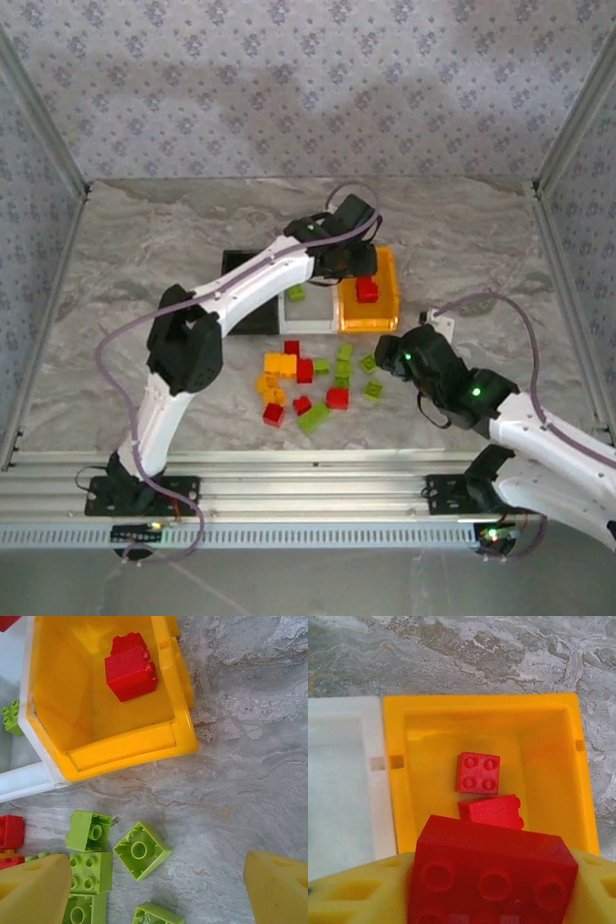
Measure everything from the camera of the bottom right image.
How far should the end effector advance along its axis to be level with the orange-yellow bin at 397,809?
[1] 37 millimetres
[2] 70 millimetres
[1] 37 millimetres
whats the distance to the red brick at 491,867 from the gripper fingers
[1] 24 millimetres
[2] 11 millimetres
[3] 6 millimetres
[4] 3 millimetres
[1] 24 millimetres
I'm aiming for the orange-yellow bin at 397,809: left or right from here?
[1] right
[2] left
[2] left
